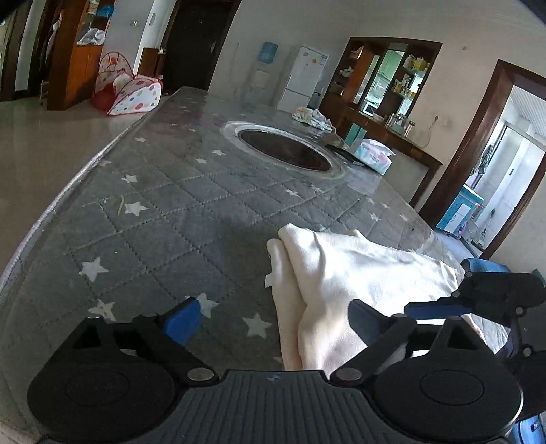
Farther one, point x=157, y=349 or point x=211, y=46?
point x=211, y=46
Give me the range from the camera to point x=417, y=140. Roughly is fine.
approximately 2.2 m
distance from point x=130, y=68 to point x=211, y=46? Roughly is fine.
approximately 1.5 m
From the camera, how far is point x=143, y=54? Roughly is fine.
approximately 2.5 m
How much distance separates the camera from point x=288, y=201? Roughly is fine.
approximately 0.4 m
The table at x=163, y=212 or point x=130, y=68, which one's closer?
the table at x=163, y=212
